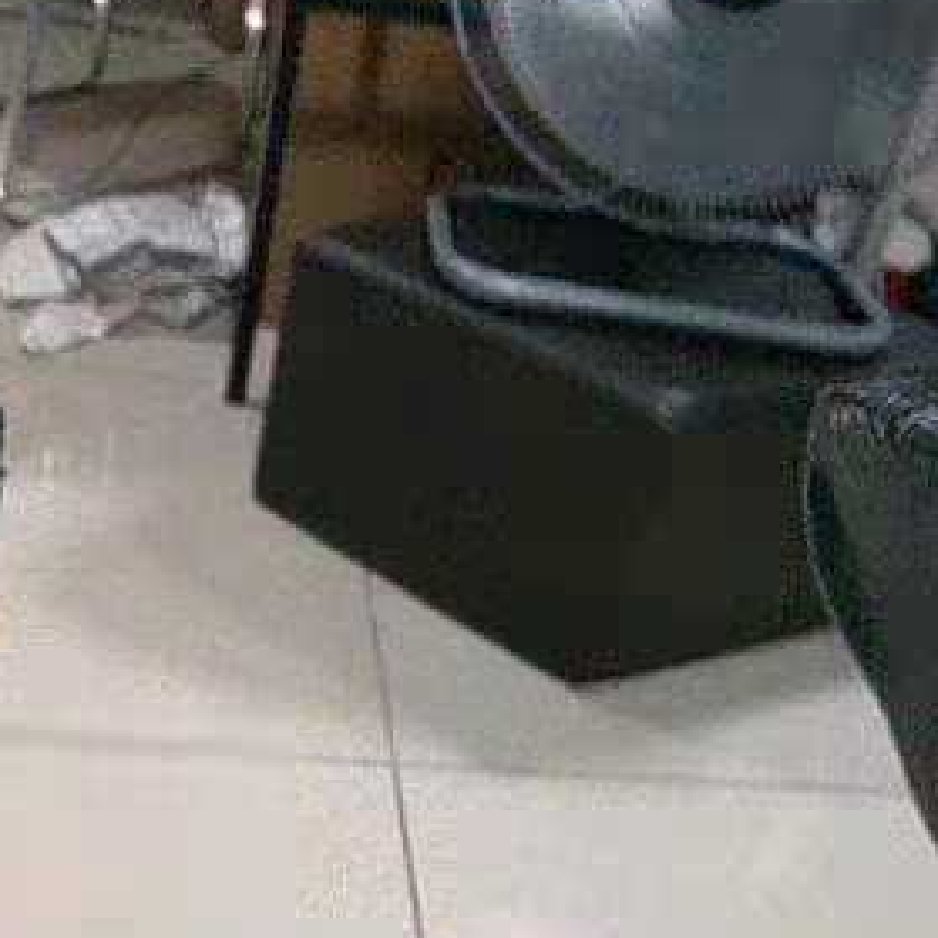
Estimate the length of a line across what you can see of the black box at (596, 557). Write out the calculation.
Real size ≈ 30.2 cm
Edges: (573, 680), (639, 334)
Size in the image = √((639 - 573)² + (680 - 334)²) = 352 px
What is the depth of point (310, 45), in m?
1.405
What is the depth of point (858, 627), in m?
0.100
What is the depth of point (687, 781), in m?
1.084
